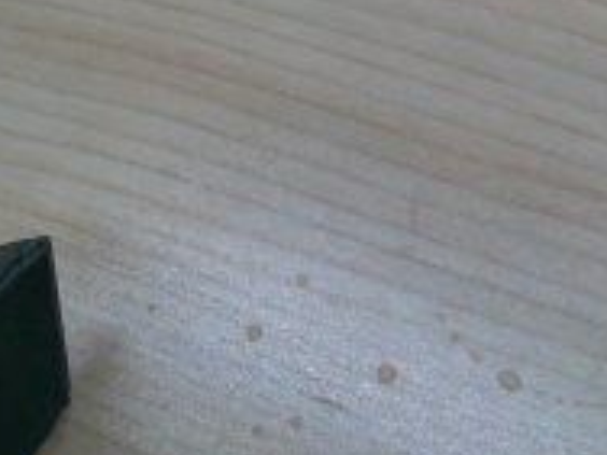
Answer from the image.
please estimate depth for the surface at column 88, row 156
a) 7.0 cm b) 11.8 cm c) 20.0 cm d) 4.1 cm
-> b
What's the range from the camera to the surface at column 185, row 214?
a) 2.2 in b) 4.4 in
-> b
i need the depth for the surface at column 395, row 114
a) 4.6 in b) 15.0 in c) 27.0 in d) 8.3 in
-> a
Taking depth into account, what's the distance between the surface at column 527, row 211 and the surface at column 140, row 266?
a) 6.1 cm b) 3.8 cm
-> a
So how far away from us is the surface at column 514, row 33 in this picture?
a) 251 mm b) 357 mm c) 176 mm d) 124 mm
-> d
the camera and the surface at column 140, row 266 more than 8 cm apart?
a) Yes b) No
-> a
